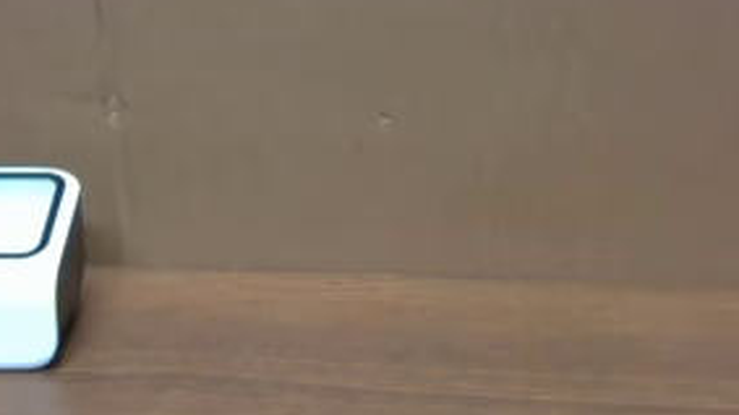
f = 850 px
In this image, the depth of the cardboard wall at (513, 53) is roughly 59cm.
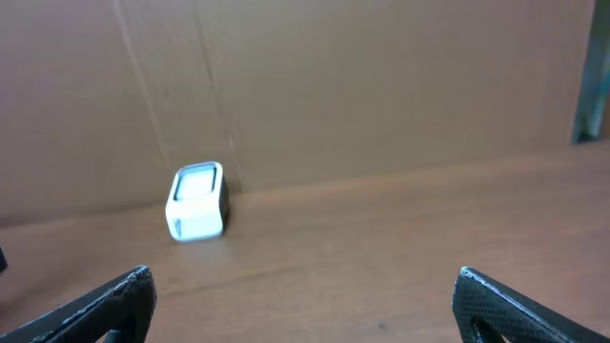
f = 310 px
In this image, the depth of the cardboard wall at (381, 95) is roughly 58cm.
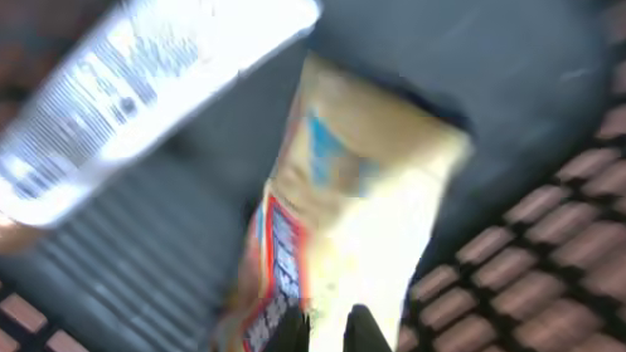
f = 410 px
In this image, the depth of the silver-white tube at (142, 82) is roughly 21cm.
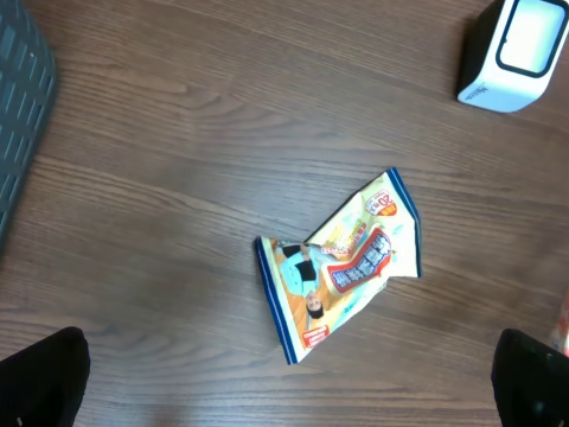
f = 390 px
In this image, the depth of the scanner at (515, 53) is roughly 44cm.
